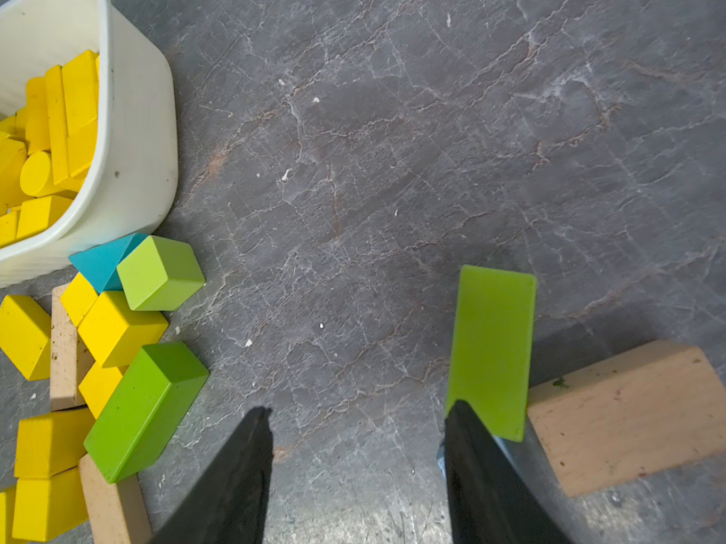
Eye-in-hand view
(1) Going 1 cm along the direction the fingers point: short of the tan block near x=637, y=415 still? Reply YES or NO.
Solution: YES
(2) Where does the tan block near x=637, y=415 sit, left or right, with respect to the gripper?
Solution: Right
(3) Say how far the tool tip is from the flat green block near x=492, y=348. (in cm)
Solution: 7.1 cm
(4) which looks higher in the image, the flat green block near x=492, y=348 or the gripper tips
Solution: The flat green block near x=492, y=348
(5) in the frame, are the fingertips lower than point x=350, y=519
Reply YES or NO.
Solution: NO
